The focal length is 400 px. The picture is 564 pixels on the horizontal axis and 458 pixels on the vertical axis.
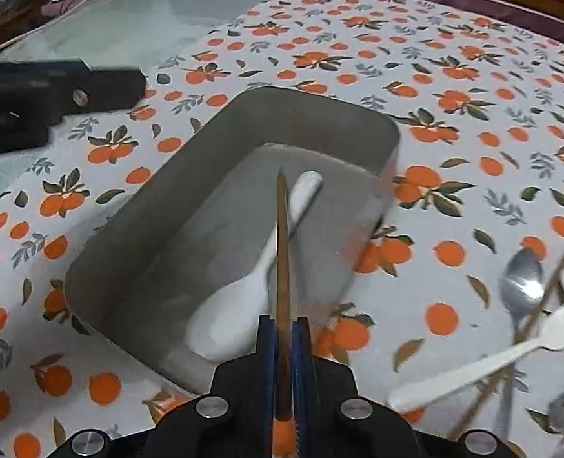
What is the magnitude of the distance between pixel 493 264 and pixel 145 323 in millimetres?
224

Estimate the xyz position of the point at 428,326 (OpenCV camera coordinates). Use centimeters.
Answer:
(8.4, 5.5, 21.2)

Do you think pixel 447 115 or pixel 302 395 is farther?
pixel 447 115

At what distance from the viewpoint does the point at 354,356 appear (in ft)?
0.675

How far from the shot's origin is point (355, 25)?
48.3cm

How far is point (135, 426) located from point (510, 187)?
308 mm

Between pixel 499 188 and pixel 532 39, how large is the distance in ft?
1.264

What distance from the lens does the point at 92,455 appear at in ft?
0.203

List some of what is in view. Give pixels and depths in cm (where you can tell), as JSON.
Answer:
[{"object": "white spoon", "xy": [247, 281], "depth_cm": 23.2}, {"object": "metal tray", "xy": [131, 242], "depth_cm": 22.6}, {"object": "brown chopstick", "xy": [282, 249]}]

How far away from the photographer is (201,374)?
0.670 feet

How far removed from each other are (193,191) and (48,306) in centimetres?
13.1

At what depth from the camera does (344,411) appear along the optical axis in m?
0.078

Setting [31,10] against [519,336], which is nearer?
[519,336]

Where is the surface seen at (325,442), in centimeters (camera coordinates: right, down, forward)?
(0.9, 4.4, 7.3)

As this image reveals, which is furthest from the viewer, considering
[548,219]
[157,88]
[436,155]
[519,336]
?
[157,88]

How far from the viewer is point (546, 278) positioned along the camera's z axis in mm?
222

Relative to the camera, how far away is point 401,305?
22.3 cm

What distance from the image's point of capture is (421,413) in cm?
18.1
